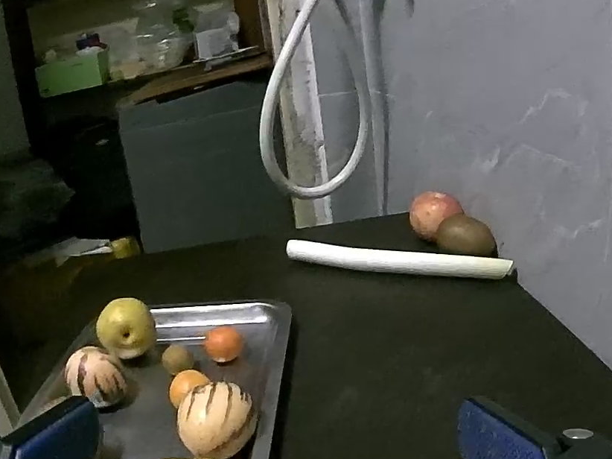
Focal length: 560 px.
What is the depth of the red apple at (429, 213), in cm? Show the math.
Actual size ~ 6.0 cm
Edges: (413, 229), (450, 195)
Size in the image = sqrt((450 - 413)**2 + (229 - 195)**2) = 50 px
Depth = focal length * actual size / size in the image = 560 * 6.0 / 50 = 67.2 cm
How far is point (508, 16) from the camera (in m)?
0.45
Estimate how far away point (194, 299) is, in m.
0.59
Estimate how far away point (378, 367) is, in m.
0.44
